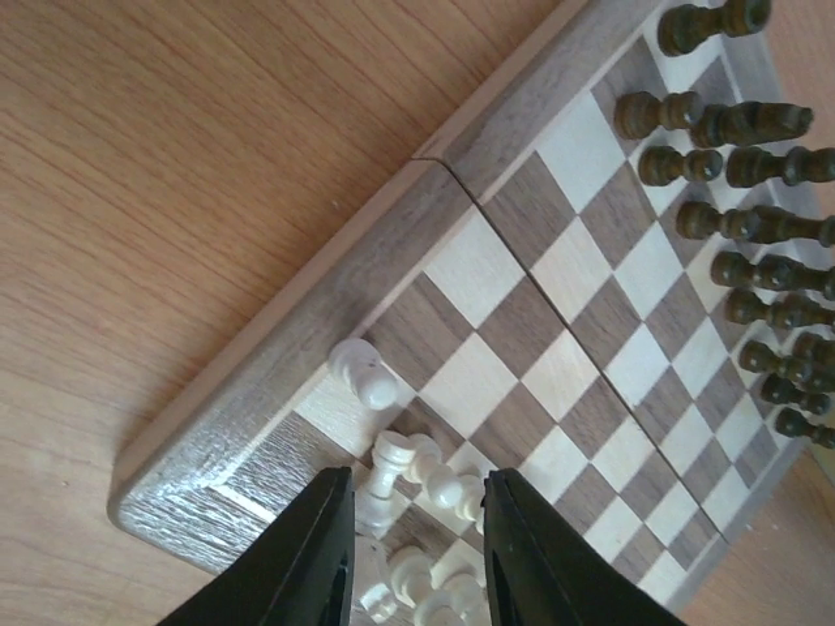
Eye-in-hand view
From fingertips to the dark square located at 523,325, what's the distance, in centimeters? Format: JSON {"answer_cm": 10.5}
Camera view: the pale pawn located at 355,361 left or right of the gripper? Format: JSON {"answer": "left"}
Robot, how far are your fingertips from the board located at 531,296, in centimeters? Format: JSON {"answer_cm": 10.8}
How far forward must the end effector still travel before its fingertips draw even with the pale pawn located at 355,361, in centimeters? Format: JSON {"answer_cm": 5.7}
